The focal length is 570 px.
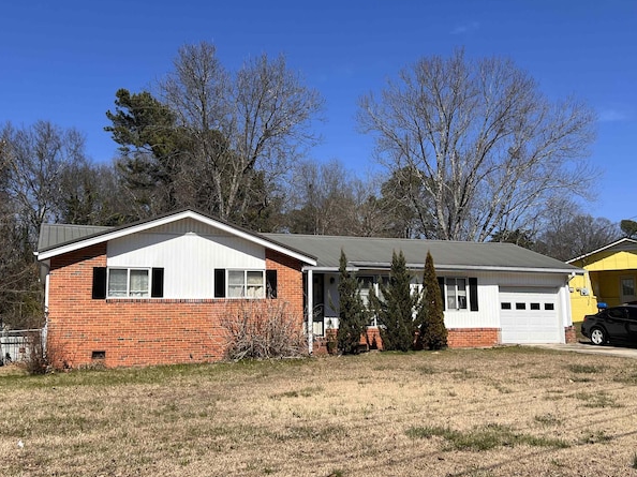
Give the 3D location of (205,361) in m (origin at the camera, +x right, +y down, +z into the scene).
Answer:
(-3.00, 3.26, 15.01)

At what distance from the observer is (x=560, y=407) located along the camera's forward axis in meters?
8.27

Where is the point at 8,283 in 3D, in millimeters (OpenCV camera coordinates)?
(-12156, 1762, 22070)

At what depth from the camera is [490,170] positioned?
112 feet

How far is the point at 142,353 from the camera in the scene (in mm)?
14567

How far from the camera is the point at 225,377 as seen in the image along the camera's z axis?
12.0m

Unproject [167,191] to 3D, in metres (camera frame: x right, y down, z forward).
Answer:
(-8.46, -2.65, 31.71)

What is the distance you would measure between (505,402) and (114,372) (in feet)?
29.0

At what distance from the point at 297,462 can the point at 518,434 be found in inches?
108

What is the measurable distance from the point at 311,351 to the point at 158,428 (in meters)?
9.05

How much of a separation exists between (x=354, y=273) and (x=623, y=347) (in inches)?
370

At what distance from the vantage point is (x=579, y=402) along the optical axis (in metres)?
8.71

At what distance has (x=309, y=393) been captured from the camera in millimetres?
9676

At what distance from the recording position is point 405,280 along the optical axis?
16982mm

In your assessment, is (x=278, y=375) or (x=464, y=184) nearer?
(x=278, y=375)

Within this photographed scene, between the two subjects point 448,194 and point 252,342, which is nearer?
point 252,342

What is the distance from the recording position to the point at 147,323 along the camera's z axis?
14.7 m

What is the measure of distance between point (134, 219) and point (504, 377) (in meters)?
25.7

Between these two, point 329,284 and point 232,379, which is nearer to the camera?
point 232,379

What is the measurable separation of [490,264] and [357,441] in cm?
1448

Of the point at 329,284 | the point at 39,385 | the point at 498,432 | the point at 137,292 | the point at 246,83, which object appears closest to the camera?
the point at 498,432

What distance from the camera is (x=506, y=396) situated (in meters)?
9.34

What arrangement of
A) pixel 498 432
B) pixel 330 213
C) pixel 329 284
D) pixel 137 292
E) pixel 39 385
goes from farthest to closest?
pixel 330 213
pixel 329 284
pixel 137 292
pixel 39 385
pixel 498 432
